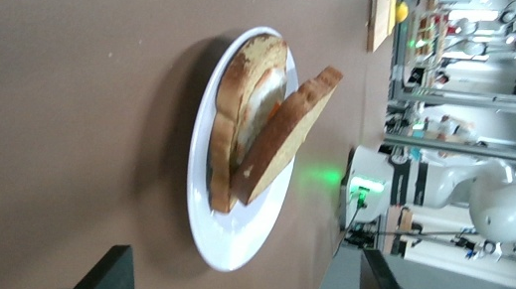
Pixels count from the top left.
Seen from the wrist camera, the plate located at (228, 239) is offset from the fingertips by three centimetres to the left.
You point straight at the toast slice located at (279, 140) after moving two centimetres to the right and four centimetres up.
The approach-axis offset between the TCP and the toast slice located at (279, 140) is twelve centimetres.
